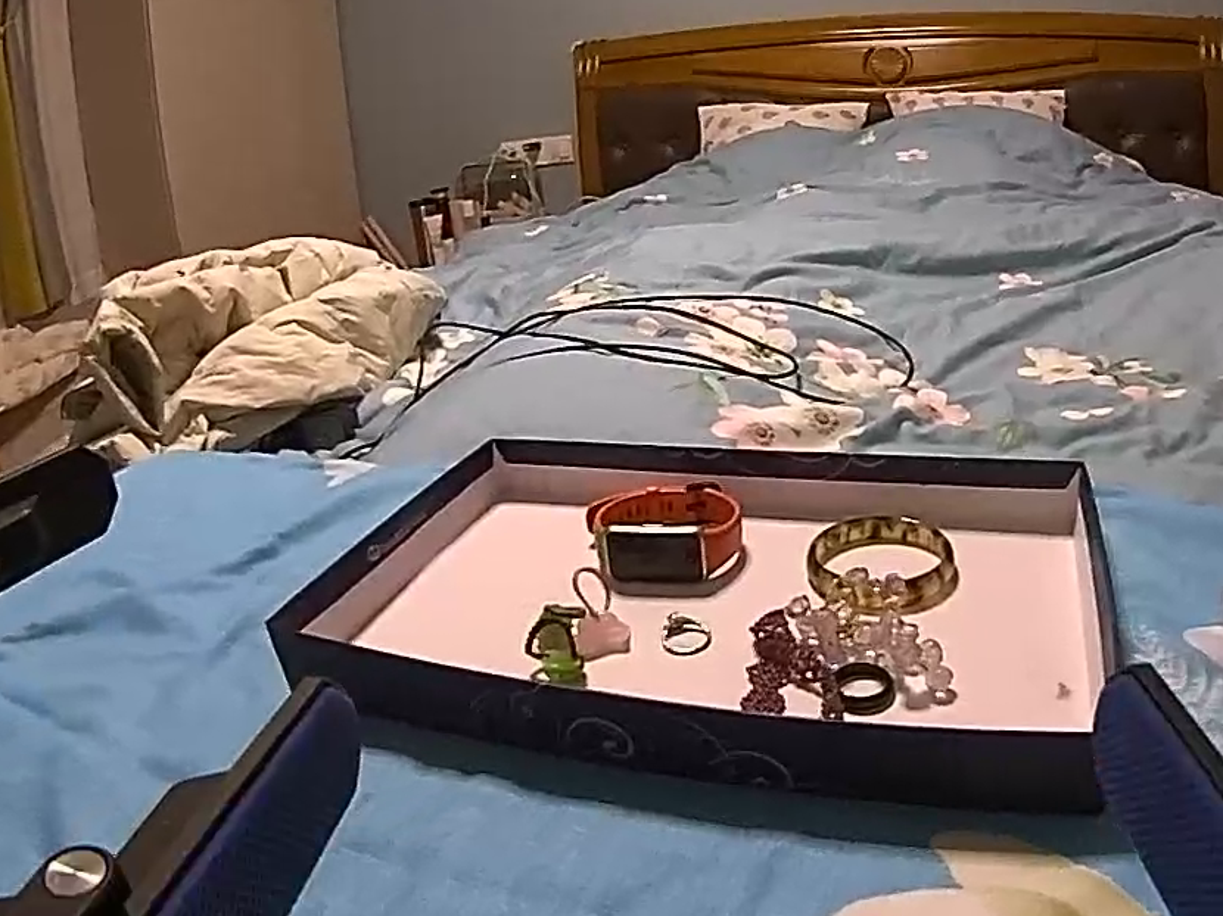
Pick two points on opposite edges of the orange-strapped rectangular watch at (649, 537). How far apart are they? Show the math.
True span ≈ 6.1 cm
Edge pixels: (596, 543), (741, 529)
Span in the image = √((741 − 596)² + (543 − 529)²) = 146 px
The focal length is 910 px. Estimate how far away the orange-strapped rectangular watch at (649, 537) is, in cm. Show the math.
Depth = focal length × true span / span in the image = 910 × 6.1 / 146 = 38.0 cm
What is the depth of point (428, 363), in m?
1.131
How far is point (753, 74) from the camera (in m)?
2.305
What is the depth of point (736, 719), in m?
0.252
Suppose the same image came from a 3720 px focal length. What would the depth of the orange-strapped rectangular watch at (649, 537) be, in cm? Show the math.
Depth = focal length × true span / span in the image = 3720 × 6.1 / 146 = 155.4 cm
